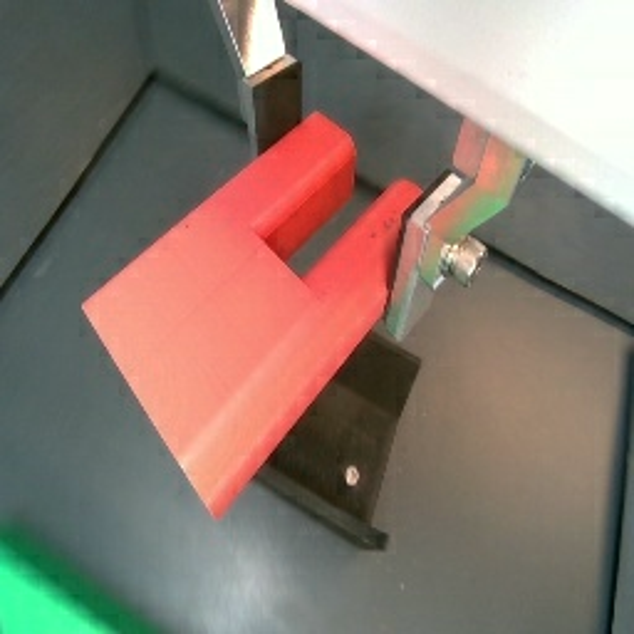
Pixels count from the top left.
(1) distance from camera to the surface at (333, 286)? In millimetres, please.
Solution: 126 mm
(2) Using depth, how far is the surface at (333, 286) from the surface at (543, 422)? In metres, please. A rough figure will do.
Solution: 0.27 m
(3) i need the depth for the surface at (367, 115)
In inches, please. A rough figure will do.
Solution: 14 in
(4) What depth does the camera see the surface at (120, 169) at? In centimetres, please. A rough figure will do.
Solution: 36 cm
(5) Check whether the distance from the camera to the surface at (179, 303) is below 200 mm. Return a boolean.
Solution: true
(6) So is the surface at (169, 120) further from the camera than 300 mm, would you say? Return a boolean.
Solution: true
